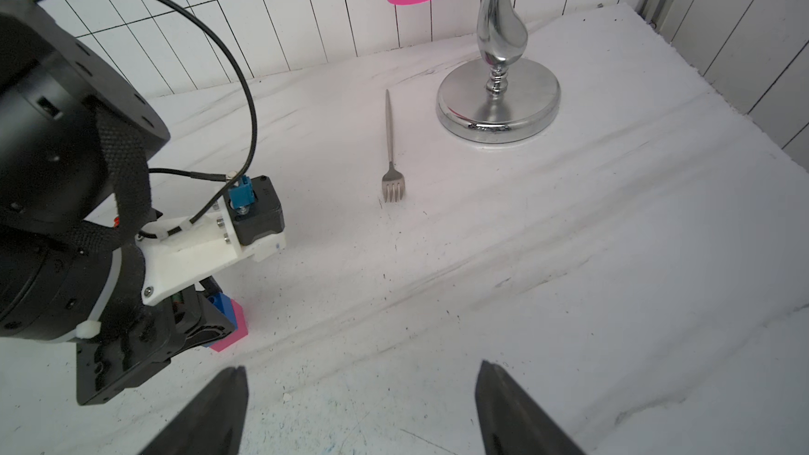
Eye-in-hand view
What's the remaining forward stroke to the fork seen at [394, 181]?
Roughly 27.8 centimeters
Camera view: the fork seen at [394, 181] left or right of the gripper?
Right
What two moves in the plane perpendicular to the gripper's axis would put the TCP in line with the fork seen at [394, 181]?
Right 3.8 centimeters and down 5.2 centimeters
